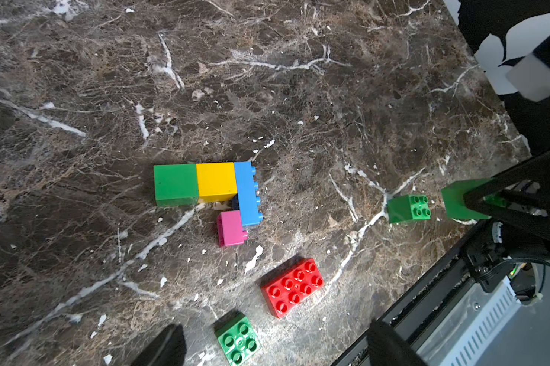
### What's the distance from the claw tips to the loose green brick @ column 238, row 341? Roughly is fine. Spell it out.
Six inches

